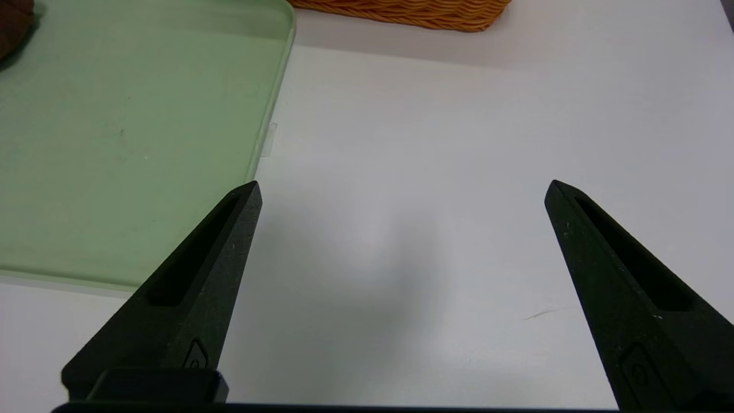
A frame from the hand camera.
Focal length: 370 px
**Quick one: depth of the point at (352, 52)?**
About 32.1 centimeters.

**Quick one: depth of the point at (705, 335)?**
About 6.5 centimeters.

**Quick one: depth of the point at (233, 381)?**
About 21.0 centimeters.

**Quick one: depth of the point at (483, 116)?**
About 29.6 centimeters.

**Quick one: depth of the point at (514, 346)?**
About 22.3 centimeters.

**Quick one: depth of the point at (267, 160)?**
About 27.2 centimeters.

